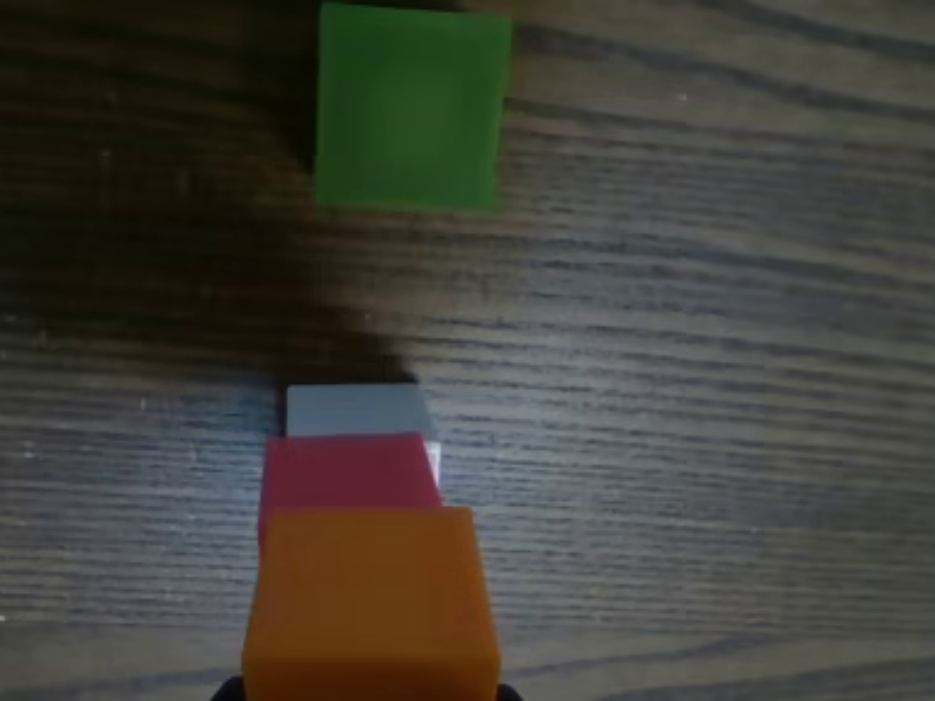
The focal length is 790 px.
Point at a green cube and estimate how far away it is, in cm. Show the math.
Position in the image: (412, 105)
Endpoints: (318, 103), (503, 115)
Size in pixels = √((503 - 318)² + (115 - 103)²) = 185 px
Real size ≈ 2.5 cm
Distance = focal length · real size / size in pixels = 790 · 2.5 / 185 = 10.7 cm
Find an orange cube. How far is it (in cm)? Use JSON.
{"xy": [371, 619], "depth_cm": 8.6}
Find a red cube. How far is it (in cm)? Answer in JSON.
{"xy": [346, 475], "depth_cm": 11.8}
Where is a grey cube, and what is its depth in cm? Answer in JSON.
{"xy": [356, 412], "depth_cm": 14.7}
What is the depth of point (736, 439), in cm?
16.7
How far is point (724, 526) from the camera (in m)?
0.176
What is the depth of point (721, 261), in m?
0.150
